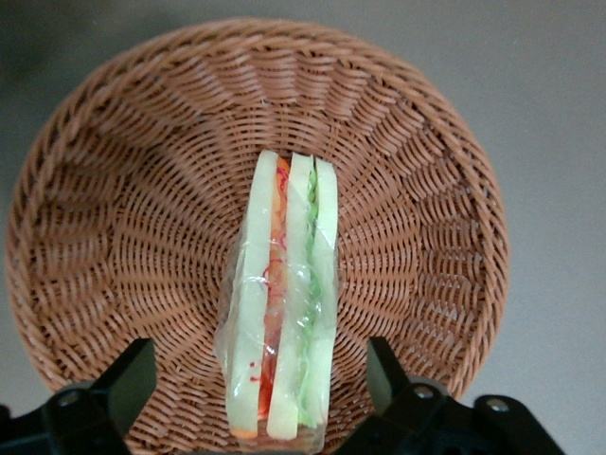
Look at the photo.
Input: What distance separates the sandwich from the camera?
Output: 17.3 cm
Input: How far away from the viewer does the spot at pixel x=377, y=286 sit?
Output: 26.0 cm
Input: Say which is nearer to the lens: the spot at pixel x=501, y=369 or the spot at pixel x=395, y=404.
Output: the spot at pixel x=395, y=404
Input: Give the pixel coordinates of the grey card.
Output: I can't see the grey card here.
